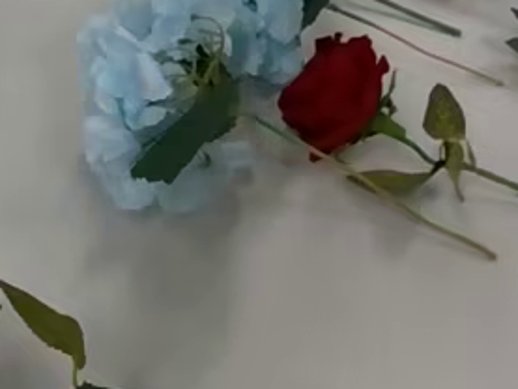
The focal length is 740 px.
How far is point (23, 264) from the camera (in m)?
0.427
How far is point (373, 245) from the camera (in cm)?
50.0
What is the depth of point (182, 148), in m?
0.410
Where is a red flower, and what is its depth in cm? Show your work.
Location: (339, 94)
Opposite edges: (304, 139), (371, 42)
Apparent size = sqrt((371 - 304)**2 + (139 - 42)**2) = 118 px
Physical size ~ 8.3 cm
Depth = focal length * physical size / apparent size = 740 * 8.3 / 118 = 52.1 cm
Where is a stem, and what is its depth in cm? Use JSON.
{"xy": [429, 53], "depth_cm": 65.3}
